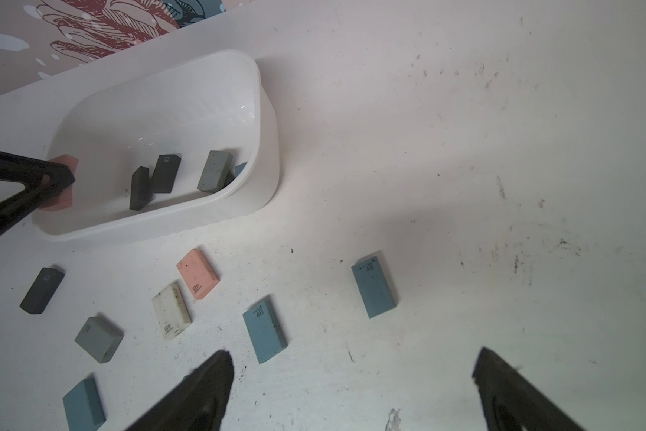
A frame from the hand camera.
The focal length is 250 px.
Query: Which of the image's two halves, right or left, should you print if you want the blue eraser at (82, 403) out of the print?
Result: right
Query: Which way, rightward or leftward in the camera's view, must the blue-grey rectangular rubber eraser at (377, 296) be slid to knock into the blue eraser at (82, 403)?
Result: leftward
Query: Sweeping the blue-grey rectangular rubber eraser at (377, 296) away from the black eraser at (169, 161) means moving it which way in the image, left or right?
Result: right
Query: If each half of the frame held a separate inventory, which half's inventory, left or right, would be missing the black eraser at (169, 161)?
Result: right
Query: A scanner reads this picture one horizontal line at a time, beginning with the bottom line. Which of the black eraser at (169, 161) or the grey eraser at (99, 338) does it reach first?
Result: the grey eraser
Query: If a vertical line through the gripper splits the frame and I delete the piece lacking the grey eraser at (99, 338), is it the left or right piece that gets deleted?
Result: right
